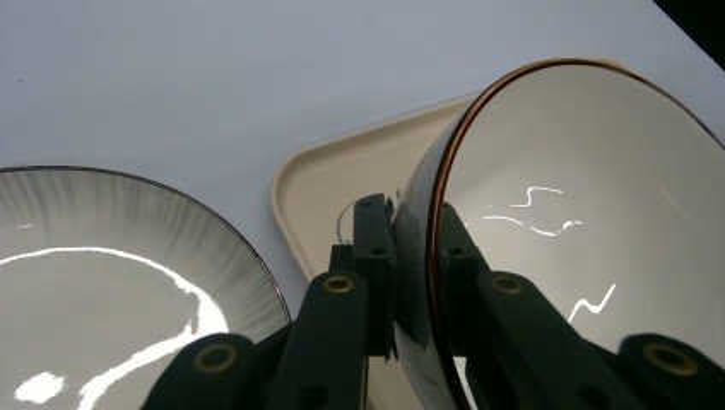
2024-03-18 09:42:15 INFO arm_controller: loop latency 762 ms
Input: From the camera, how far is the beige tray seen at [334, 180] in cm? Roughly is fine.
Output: 22
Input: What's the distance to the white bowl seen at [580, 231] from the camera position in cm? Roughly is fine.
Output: 12
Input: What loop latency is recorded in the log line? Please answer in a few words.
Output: 762 ms
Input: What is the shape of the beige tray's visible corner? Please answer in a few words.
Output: Smoothly rounded
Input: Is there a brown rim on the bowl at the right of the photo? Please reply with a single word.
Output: Yes
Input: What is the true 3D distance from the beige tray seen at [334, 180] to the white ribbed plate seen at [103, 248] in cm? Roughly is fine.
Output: 12
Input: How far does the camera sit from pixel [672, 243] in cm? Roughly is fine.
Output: 11
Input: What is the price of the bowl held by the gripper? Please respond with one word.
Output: Unknown
